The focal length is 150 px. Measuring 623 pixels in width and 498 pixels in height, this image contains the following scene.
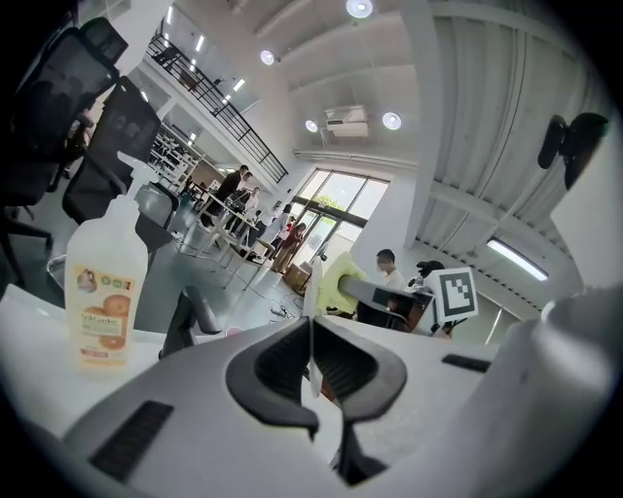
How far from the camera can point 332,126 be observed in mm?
4165

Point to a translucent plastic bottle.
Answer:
(106, 282)

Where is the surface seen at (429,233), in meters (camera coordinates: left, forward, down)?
(-2.513, 2.565, -0.253)

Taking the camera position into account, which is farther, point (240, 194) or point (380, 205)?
point (380, 205)

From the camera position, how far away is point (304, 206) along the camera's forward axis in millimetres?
5494

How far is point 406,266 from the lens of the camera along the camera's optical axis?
3026 mm

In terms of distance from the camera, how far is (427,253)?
9.486 ft

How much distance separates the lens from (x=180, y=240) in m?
1.578

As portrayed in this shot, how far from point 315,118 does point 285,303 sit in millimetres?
6345

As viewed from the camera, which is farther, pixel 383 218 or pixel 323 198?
pixel 323 198

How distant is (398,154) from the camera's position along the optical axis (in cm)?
375.4

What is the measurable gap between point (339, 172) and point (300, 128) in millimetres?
2676

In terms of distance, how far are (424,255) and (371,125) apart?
421.3cm

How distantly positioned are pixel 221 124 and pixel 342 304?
5778 mm

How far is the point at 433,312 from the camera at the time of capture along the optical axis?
0.443 feet

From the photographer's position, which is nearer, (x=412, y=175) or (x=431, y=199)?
(x=431, y=199)

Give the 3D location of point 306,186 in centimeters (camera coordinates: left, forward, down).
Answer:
(12.6, 588.7, -250.3)

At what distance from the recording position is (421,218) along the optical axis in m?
2.021
